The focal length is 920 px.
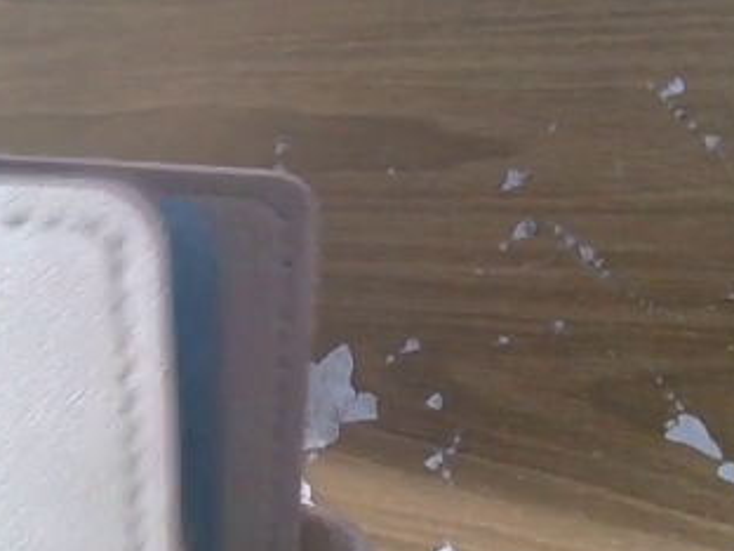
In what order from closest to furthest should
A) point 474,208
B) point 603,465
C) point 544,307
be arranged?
point 603,465 < point 544,307 < point 474,208

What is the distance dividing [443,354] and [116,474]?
173mm

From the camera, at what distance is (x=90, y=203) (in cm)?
7.4

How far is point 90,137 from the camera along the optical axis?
364mm

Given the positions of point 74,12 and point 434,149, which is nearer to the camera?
point 434,149

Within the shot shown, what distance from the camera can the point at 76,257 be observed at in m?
0.075

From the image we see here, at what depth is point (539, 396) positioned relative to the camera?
230 mm

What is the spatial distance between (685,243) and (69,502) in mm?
175

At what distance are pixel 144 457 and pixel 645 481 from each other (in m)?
0.157

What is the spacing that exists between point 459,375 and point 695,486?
6.7cm

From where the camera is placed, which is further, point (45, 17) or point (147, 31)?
point (45, 17)

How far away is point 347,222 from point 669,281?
10.0 centimetres

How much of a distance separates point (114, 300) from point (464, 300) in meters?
0.180

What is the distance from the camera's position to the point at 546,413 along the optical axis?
0.747 ft

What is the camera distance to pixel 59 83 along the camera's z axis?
38.6 cm

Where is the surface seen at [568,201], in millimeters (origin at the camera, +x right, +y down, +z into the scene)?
(52, -19, 241)

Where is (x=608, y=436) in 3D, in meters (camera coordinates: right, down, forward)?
(0.057, 0.039, 0.218)

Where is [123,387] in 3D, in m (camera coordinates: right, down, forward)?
(-0.021, 0.010, 0.079)

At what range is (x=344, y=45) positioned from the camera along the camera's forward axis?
0.301 metres

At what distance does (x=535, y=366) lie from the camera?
233 millimetres

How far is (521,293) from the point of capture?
0.793 ft

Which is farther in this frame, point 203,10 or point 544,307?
point 203,10

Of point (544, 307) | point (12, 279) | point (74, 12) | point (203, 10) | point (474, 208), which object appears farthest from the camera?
point (74, 12)
